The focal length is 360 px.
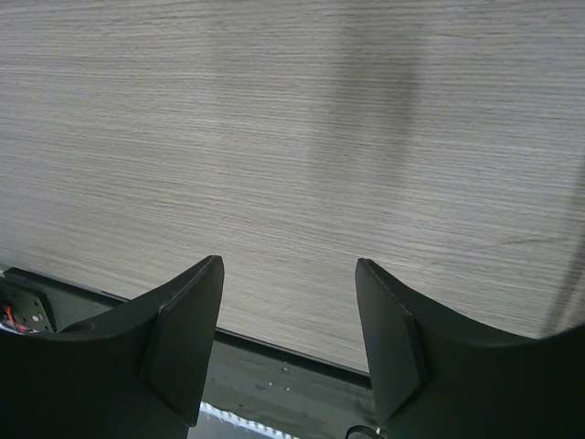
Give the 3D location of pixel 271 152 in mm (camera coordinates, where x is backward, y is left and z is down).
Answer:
(-238, 15, -44)

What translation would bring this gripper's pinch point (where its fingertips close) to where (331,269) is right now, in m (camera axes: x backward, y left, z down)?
(-0.115, -0.030, 0.019)

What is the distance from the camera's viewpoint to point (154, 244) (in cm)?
32.2

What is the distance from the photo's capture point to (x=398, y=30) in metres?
0.181

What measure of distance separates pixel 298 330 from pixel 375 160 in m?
0.165

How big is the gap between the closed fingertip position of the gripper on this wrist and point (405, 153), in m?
0.105

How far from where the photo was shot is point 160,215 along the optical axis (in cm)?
30.2

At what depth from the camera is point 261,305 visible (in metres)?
0.308

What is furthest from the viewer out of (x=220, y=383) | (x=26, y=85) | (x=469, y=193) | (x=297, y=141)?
(x=220, y=383)

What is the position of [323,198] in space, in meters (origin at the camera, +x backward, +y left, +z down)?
(-0.240, -0.020, -0.014)

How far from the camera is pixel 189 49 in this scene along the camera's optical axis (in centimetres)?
22.5

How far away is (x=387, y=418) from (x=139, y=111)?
25.2cm

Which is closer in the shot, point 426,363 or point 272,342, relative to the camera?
point 426,363

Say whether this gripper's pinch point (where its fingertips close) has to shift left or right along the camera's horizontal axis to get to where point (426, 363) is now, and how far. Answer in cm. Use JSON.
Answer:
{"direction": "right", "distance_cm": 2.9}

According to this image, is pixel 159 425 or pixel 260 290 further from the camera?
pixel 260 290

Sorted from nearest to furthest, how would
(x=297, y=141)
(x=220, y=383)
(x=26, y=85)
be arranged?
(x=297, y=141) < (x=26, y=85) < (x=220, y=383)

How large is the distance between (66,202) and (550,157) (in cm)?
38.4

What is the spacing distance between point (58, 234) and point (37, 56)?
0.177 meters

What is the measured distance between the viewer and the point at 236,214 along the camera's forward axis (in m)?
0.272

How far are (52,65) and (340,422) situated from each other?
392 millimetres

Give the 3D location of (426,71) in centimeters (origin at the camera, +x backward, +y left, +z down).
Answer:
(-18.5, -6.9, -7.7)

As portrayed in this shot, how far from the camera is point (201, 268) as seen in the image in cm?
12.3

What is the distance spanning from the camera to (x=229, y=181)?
26.1 centimetres

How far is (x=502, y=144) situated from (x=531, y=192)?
1.27 inches

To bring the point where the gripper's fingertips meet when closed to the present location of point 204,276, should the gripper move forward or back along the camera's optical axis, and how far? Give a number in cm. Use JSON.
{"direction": "back", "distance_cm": 3.3}

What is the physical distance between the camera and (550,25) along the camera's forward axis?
0.160 meters

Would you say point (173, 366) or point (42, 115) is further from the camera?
point (42, 115)
